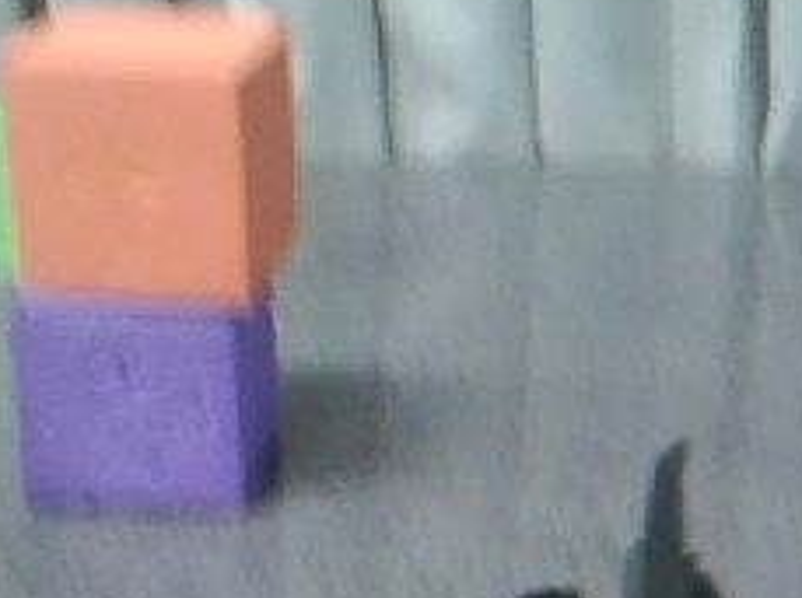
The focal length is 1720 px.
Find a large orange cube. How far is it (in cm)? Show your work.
Location: (152, 117)
Endpoints: (8, 159), (295, 159)
Apparent size = 295 - 8 = 287 px
Physical size ≈ 7.5 cm
Distance from the camera = focal length · physical size / apparent size = 1720 · 7.5 / 287 = 44.9 cm
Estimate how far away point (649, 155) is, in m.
0.807
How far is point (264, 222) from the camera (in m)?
0.461
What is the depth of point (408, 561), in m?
0.450
